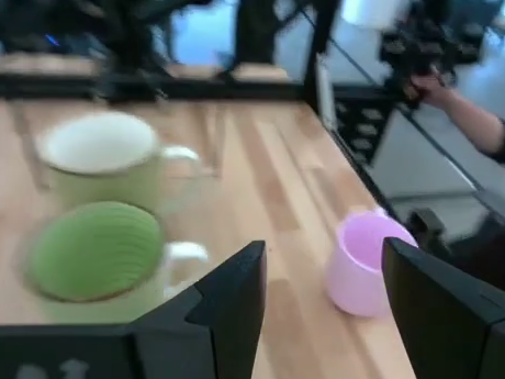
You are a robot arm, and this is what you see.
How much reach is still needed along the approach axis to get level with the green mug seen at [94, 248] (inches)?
5.1 in
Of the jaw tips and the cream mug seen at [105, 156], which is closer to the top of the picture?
the cream mug seen at [105, 156]
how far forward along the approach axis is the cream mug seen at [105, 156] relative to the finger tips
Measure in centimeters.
20.3 cm
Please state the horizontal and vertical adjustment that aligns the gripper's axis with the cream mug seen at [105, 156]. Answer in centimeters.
17.1 cm to the left, then 2.0 cm down
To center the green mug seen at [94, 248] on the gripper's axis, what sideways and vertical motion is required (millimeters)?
151 mm to the left, then 70 mm down
